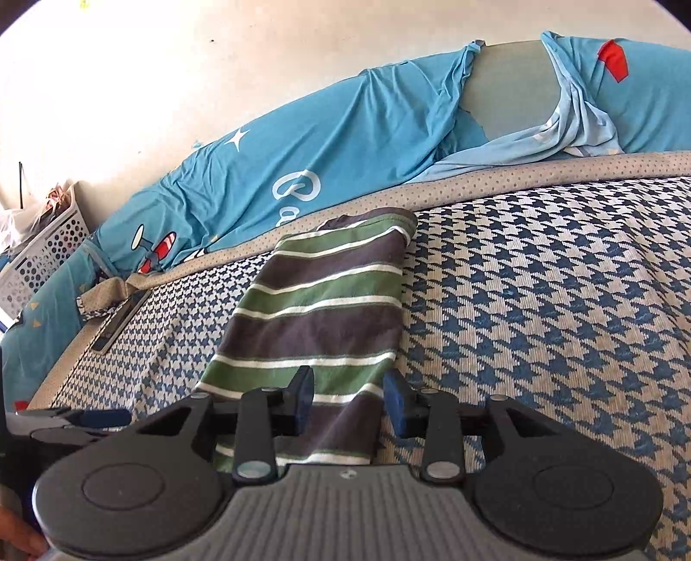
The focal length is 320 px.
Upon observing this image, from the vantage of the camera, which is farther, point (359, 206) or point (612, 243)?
point (359, 206)

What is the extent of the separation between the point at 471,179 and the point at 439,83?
0.12 metres

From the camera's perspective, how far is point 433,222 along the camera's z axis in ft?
1.06

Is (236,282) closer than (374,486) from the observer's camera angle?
No

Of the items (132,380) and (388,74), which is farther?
(132,380)

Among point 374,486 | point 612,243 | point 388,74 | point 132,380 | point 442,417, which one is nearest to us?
point 374,486

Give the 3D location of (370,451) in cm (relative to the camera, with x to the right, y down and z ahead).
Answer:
(1.4, 8.8, 17.3)

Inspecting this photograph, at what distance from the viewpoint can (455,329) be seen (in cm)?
22.4

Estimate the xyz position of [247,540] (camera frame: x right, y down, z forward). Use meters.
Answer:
(-0.015, 0.037, 0.038)

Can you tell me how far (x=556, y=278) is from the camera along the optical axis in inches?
8.22

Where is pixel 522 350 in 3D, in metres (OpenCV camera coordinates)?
(0.115, 0.033, 0.188)

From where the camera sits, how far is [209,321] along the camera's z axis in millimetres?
377

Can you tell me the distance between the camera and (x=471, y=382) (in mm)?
190

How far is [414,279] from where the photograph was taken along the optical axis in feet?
0.91

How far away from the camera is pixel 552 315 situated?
192mm

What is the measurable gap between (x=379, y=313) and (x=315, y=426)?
0.09 m

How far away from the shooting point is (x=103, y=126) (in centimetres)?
50.4

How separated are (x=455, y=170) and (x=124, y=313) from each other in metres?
0.61

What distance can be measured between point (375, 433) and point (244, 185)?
0.40 meters

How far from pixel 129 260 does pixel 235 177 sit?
14.84 inches

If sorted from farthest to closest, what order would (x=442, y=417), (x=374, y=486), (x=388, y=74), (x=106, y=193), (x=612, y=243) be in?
1. (x=106, y=193)
2. (x=388, y=74)
3. (x=612, y=243)
4. (x=442, y=417)
5. (x=374, y=486)

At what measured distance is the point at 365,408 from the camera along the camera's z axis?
0.629ft

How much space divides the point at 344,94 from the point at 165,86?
374 millimetres
